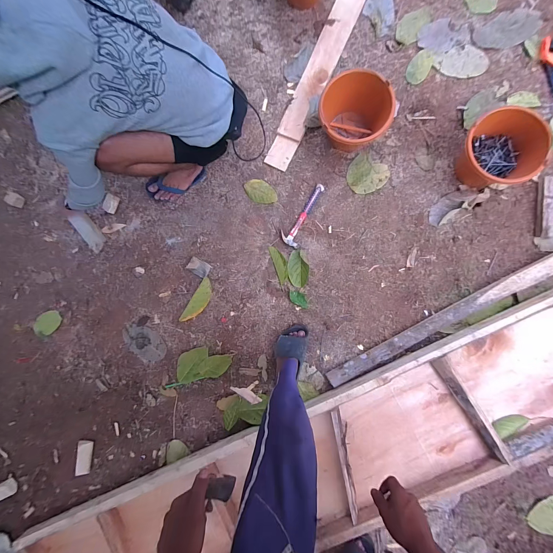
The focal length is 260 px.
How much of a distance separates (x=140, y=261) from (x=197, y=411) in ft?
2.192

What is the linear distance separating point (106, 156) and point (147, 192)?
377 millimetres

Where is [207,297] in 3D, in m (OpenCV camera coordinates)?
(-0.282, 0.088, 1.072)

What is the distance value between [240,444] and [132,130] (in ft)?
3.574

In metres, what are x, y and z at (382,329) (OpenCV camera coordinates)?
(0.414, 0.207, 1.019)

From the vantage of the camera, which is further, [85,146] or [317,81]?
[317,81]

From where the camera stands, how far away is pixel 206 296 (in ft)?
3.519

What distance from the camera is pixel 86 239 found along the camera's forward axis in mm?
1088

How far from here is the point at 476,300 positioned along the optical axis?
0.963 meters

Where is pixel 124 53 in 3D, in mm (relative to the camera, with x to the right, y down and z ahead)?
(-335, -492, 575)

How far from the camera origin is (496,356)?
0.971 meters

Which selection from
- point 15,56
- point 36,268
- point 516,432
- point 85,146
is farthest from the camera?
point 36,268

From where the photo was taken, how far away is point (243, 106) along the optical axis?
2.971 feet

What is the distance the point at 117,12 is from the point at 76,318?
3.454 feet

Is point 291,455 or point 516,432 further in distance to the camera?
point 516,432

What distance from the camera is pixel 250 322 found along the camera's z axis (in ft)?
3.478

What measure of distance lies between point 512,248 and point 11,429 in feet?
7.092

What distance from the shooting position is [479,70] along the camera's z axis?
100.5 centimetres

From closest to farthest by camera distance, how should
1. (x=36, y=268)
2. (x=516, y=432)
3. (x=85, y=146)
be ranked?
(x=85, y=146) < (x=516, y=432) < (x=36, y=268)

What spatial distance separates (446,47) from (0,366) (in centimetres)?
227.3

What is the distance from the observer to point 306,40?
1.065 m

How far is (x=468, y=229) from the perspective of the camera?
99.2cm

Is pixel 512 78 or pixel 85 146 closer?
pixel 85 146
